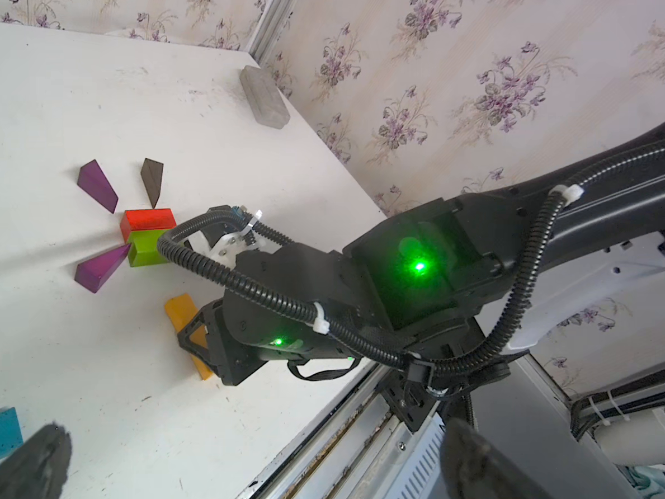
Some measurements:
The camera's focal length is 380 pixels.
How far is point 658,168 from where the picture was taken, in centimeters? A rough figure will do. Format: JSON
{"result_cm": 27}
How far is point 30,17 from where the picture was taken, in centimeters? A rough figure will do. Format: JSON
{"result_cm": 53}
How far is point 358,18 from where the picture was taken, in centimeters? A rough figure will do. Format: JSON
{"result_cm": 86}
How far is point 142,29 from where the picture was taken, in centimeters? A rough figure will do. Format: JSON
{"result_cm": 71}
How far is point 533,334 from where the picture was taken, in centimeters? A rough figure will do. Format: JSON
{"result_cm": 45}
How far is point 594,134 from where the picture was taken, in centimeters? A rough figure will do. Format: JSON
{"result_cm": 72}
